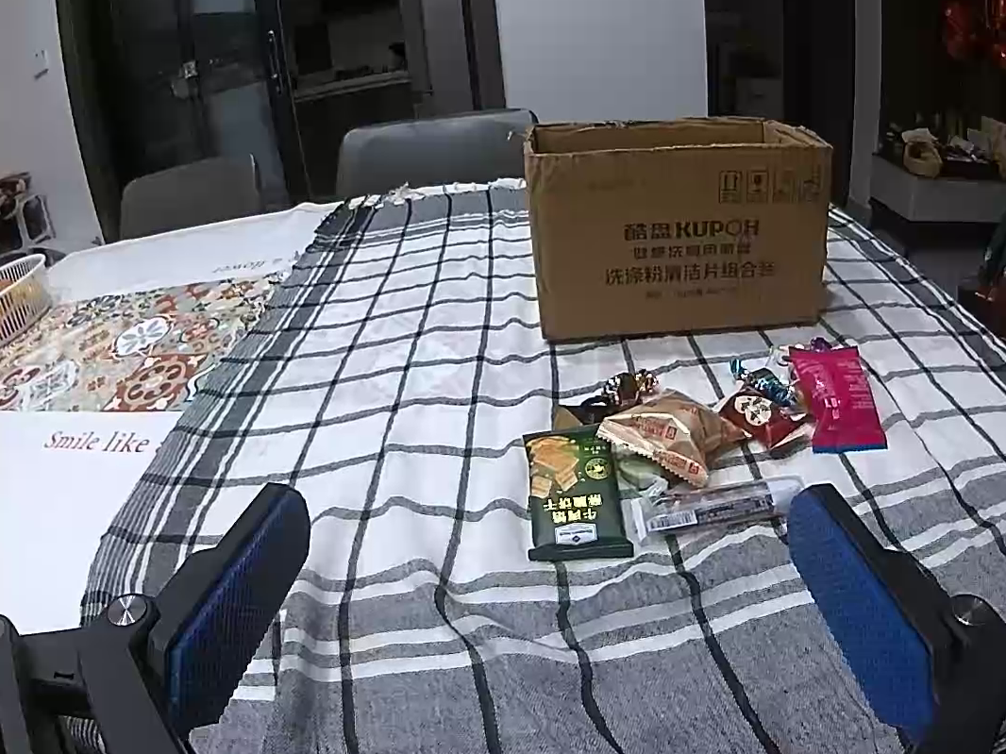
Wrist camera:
Which would use up more space in a suitcase: the cardboard box at [662, 225] or the dark green packet at [573, 484]? the cardboard box
Would swinging the camera left bring the cardboard box at [662, 225] closer to the middle of the image? no
One person says the pink packet at [829, 378] is left of the dark green packet at [573, 484] in the camera view; another says right. Which word did the mistaken person use: right or left? left
If a short strip of tape had to go all the way around its width, which is it less likely to reach around, the cardboard box at [662, 225] or the pink packet at [829, 378]? the cardboard box
If a curtain were drawn across the photo starting from the left edge, would the cardboard box at [662, 225] be hidden before the centre is? no
Tap the pink packet at [829, 378] on its right side, camera view. Does the pink packet at [829, 378] end up farther or closer, relative to the dark green packet at [573, 484]? closer
